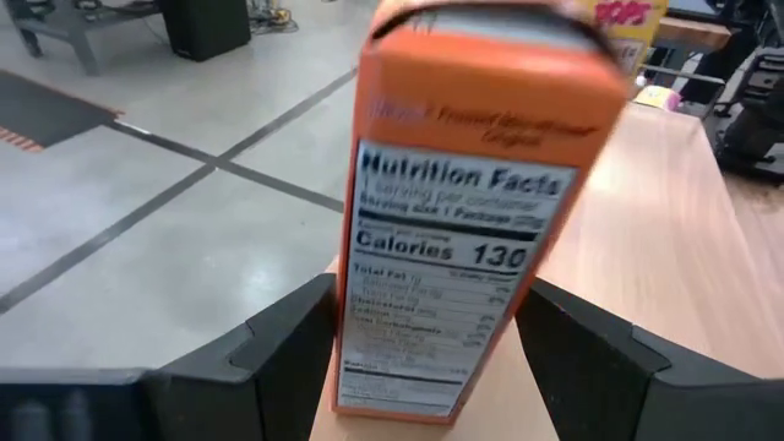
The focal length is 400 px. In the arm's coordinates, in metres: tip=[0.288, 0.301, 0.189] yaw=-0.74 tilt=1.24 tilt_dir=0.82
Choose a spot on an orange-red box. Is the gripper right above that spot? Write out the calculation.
Orange-red box: at (453, 245)
Going straight down, the gripper lands at: (431, 292)
Error right in the image ≈ 0.001 m
Error up in the image ≈ -0.016 m (as if seen from straight overhead; perspective puts the point's pixel above the landing spot)
Image right, in the arm's axes = (cos(yaw), sin(yaw)) = (cos(-0.74), sin(-0.74)) = (0.738, -0.674)
Image up, in the arm's axes = (-sin(yaw), cos(yaw)) = (0.674, 0.738)
Move = error right * image right + error up * image up = 0.001 * (0.738, -0.674) + (-0.016) * (0.674, 0.738) = (-0.010, -0.012) m
Goal = tip + move = (0.288, 0.301) + (-0.010, -0.012) = (0.278, 0.289) m
Length of the move = sqrt((-0.010)^2 + (-0.012)^2) = 0.016 m
Lined up (within 0.02 m)? 0.016 < 0.02, so yes
